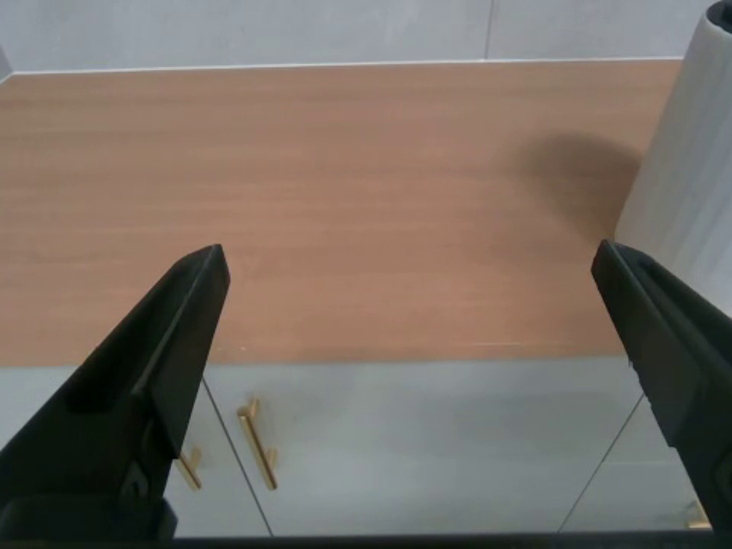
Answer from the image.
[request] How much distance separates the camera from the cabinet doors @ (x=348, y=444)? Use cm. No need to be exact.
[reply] 48 centimetres.
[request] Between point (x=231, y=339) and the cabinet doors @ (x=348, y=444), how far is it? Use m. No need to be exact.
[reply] 0.18 metres.
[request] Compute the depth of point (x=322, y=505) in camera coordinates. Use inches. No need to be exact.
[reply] 24 inches.
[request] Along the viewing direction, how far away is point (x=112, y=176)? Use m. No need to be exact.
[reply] 0.56 metres.
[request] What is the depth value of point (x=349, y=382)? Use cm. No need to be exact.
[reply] 39 centimetres.
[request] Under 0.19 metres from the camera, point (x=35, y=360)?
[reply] No.
